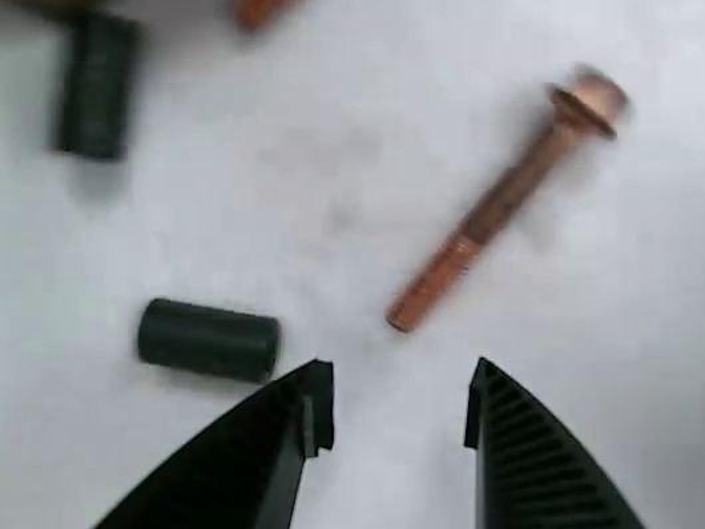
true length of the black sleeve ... 3.7 cm
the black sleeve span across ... 1.8 cm
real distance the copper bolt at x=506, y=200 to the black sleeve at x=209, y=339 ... 8.4 cm
